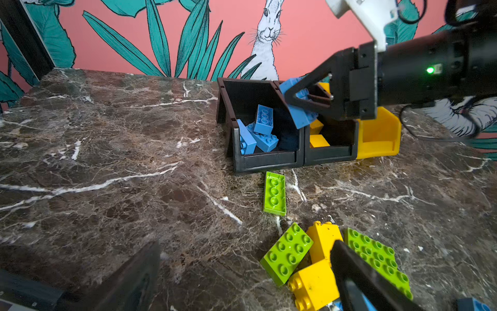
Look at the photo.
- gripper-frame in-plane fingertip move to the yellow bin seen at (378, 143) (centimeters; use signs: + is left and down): -28.0, 6.0
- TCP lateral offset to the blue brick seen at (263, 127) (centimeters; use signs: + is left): -4.0
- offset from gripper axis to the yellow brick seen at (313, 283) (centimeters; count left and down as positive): -7.3, 10.7
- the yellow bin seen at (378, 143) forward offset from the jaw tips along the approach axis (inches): 10.2
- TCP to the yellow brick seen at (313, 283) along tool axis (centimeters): 4.0
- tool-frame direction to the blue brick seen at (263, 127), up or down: down
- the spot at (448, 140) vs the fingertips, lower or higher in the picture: higher
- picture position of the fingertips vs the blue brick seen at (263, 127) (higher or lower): lower
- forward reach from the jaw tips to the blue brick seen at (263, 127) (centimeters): 24.0
